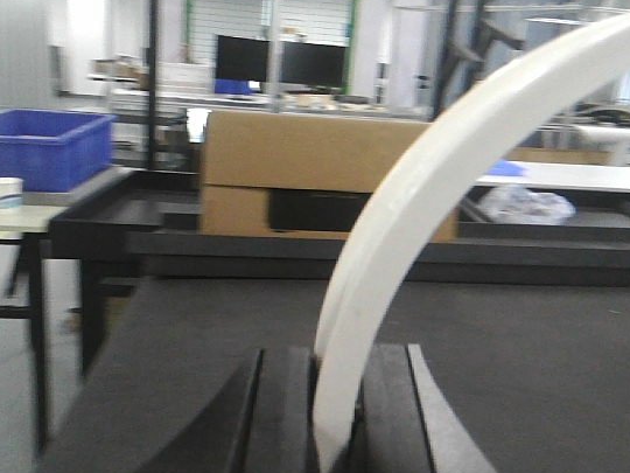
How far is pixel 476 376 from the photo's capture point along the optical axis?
2.480ft

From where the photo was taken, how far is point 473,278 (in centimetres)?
106.3

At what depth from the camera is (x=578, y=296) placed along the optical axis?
3.413 feet

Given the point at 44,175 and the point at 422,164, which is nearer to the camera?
the point at 422,164

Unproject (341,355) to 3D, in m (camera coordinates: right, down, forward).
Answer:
(0.004, 0.018, 0.086)

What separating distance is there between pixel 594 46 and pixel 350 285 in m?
0.050

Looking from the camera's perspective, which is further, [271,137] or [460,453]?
[271,137]

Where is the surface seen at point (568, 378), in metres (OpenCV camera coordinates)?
(0.336, 0.188, 0.767)

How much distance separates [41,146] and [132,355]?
3.042 feet

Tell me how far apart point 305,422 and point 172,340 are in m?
0.751

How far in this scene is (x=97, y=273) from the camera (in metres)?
1.499

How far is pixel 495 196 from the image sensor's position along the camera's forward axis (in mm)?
1907

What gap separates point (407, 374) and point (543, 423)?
65.1 cm

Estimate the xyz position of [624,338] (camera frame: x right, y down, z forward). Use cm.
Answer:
(47.6, 15.6, 88.9)

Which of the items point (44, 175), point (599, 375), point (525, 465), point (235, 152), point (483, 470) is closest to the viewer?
point (483, 470)

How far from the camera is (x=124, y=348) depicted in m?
0.781

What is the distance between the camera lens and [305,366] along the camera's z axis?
9.5 cm

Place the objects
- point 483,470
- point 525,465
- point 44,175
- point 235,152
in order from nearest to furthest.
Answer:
point 483,470
point 525,465
point 235,152
point 44,175

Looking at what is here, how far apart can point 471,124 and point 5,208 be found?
154.2cm

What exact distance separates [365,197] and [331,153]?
0.103m

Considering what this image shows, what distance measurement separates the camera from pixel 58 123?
181.5 centimetres

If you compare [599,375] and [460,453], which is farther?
[599,375]

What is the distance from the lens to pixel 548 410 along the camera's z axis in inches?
27.35
